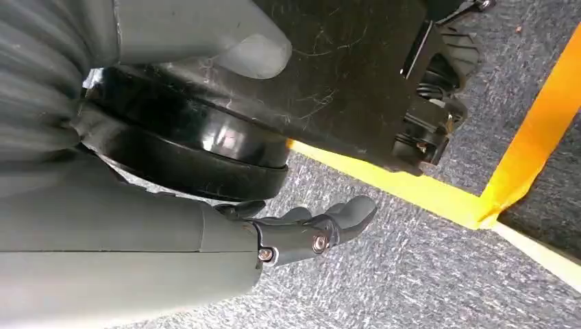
Is the distance from the camera to the spot at (195, 185) greater than the distance to the spot at (415, 262)? Format: JSON
=> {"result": false}
What's the range from the camera to the spot at (353, 164) (centimetres)? Format: JSON
=> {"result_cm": 45.7}
The spot at (499, 46) vs the spot at (355, 31): how much deeper into the scene is the first (centimetres)? Format: JSON
=> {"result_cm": 25.5}
Say how far the spot at (499, 46) is from the spot at (195, 185). In centimetres, please. Format: JSON
=> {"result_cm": 43.9}
the spot at (238, 99) vs the spot at (378, 91), which is further away
Format: JSON
=> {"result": "spot at (378, 91)"}
